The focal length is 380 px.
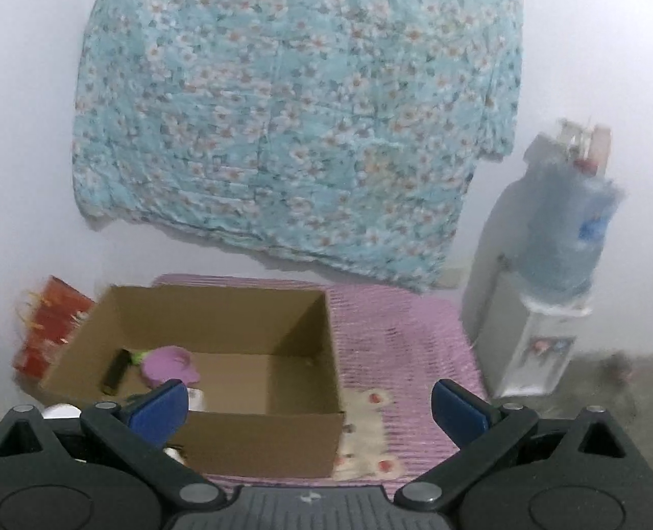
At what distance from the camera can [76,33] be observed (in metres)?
0.828

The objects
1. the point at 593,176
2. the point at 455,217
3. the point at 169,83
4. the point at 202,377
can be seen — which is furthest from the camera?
the point at 455,217

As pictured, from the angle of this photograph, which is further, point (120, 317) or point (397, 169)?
point (397, 169)

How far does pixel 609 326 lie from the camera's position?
1249mm

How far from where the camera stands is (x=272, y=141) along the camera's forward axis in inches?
40.45

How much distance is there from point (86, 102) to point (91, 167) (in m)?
0.220

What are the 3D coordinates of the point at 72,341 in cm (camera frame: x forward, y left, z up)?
(35.3, 28.6, -8.2)

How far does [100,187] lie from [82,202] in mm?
77

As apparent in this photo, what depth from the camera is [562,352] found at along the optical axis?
103.6 centimetres

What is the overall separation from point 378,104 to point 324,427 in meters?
0.902

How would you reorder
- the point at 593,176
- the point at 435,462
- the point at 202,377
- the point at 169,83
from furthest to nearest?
1. the point at 169,83
2. the point at 593,176
3. the point at 202,377
4. the point at 435,462

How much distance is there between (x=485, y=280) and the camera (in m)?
1.211

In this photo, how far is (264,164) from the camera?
1.057 meters

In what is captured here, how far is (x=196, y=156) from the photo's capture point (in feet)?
3.423

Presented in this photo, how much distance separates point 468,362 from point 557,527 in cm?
54.8

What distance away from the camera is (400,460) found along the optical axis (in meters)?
0.386

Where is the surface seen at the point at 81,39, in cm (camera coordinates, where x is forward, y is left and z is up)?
(86.5, 76.3, 74.1)

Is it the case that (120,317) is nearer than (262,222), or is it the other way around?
(120,317)

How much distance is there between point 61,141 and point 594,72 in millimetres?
1689

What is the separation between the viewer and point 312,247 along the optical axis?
115.8 centimetres

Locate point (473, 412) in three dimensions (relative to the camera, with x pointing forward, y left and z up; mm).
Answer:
(91, -40, -39)

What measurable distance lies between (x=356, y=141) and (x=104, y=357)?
84.6 cm
